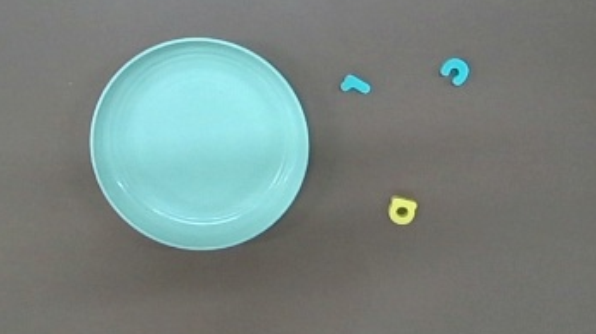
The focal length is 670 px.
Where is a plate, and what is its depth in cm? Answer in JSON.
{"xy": [197, 131], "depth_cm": 62.1}
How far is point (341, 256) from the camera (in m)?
0.650
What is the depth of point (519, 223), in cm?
64.5
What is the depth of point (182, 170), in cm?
62.8
